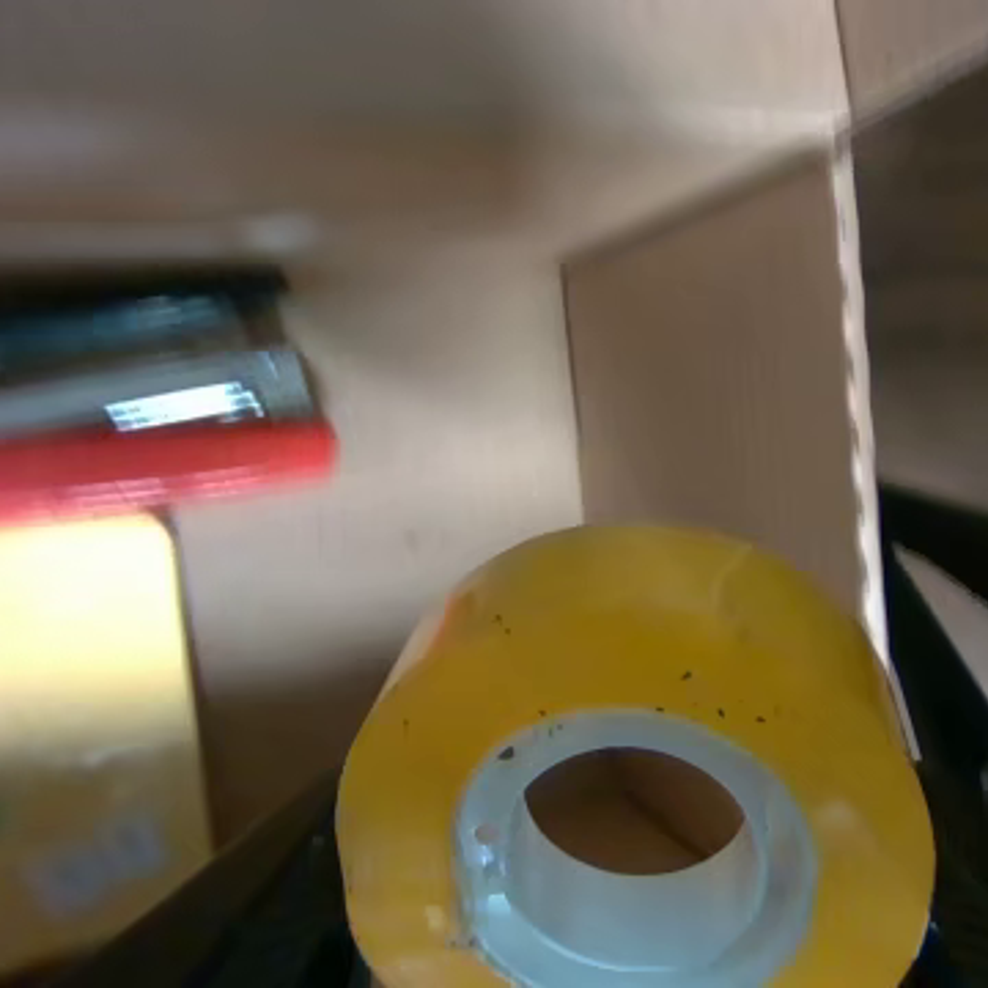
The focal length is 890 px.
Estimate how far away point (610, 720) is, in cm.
7.3
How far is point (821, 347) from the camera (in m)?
0.14
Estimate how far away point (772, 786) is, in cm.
7.5
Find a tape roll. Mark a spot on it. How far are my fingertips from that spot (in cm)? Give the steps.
Where the fingertips would meet: at (619, 810), depth ≈ 9.5 cm
Tape roll: at (635, 819), depth ≈ 21.3 cm
Ahead = object depth − fingertip depth = 21.3 − 9.5 = 11.8 cm
Right of the fingertips ≈ 0.3 cm
Down from the fingertips ≈ 4.4 cm
Total distance = √(ahead² + right² + down²) = √(11.8² + 0.3² + 4.4²) = 12.6 cm
